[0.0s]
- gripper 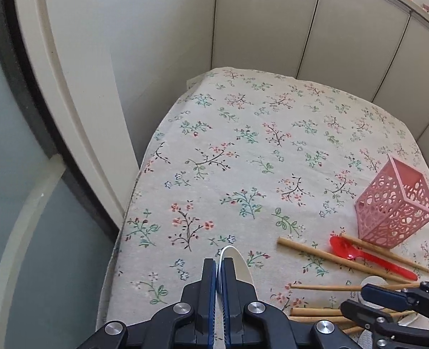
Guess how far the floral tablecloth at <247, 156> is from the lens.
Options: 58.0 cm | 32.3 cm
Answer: 32.3 cm
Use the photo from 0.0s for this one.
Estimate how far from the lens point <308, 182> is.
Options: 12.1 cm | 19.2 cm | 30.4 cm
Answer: 30.4 cm
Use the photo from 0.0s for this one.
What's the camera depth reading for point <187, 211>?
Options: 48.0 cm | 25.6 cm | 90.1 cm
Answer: 25.6 cm
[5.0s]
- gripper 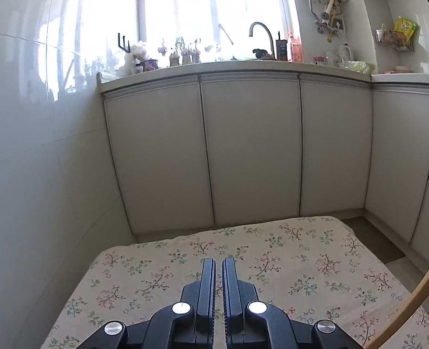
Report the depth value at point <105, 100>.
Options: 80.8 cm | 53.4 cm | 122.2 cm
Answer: 80.8 cm
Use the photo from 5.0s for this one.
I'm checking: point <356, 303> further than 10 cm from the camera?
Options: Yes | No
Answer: Yes
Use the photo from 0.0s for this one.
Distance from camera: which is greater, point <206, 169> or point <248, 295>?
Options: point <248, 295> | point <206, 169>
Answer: point <206, 169>
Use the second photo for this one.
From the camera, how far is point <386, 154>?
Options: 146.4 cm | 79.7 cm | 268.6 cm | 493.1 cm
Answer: 79.7 cm
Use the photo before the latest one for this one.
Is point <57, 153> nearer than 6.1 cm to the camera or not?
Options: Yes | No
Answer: No
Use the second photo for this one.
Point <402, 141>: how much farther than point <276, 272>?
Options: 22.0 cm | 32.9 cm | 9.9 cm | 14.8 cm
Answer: 32.9 cm
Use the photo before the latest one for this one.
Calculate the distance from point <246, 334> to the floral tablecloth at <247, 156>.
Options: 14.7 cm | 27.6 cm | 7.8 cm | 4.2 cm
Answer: 27.6 cm
